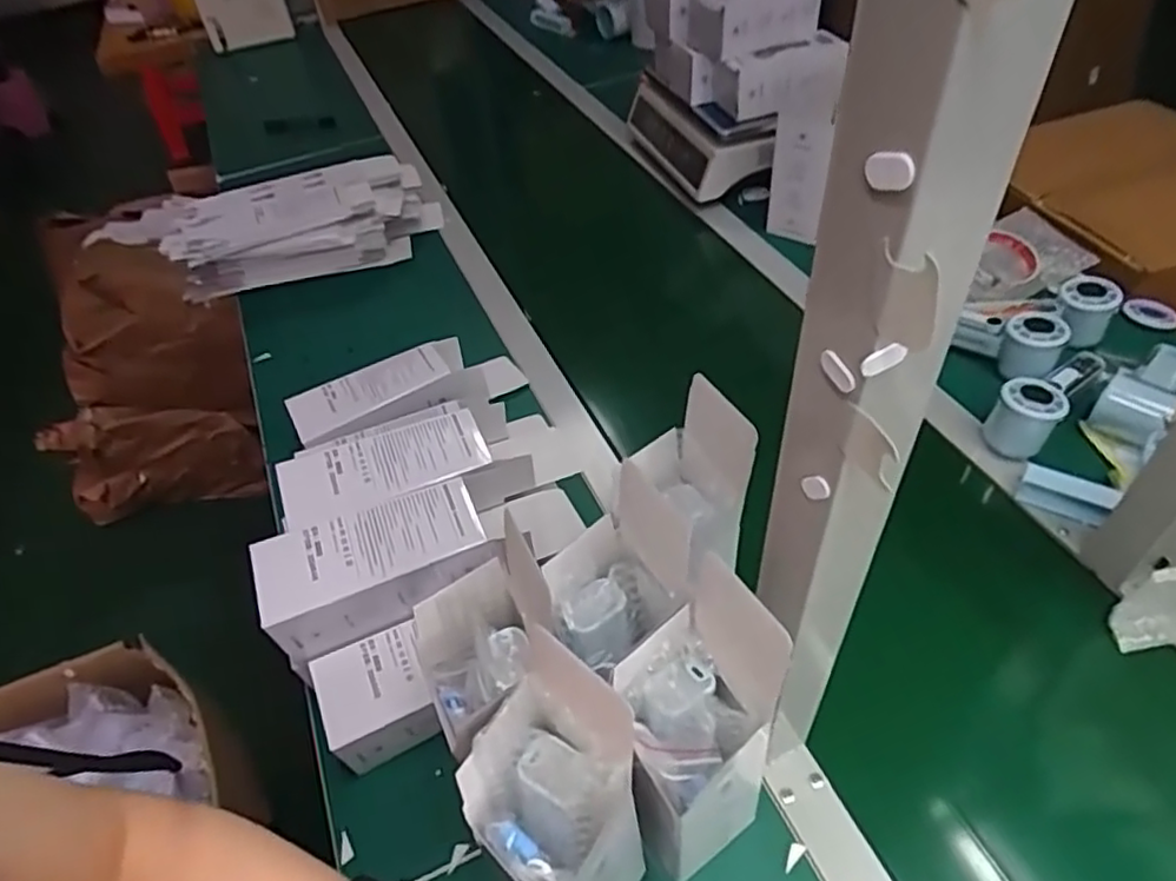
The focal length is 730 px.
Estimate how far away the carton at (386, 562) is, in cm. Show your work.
Edge pixels: (259, 617), (479, 518)
Real span ≈ 18.4 cm
Span in pixels = √((479 − 259)² + (617 − 518)²) = 241 px
Distance = focal length × real span / span in pixels = 730 × 18.4 / 241 = 55.7 cm
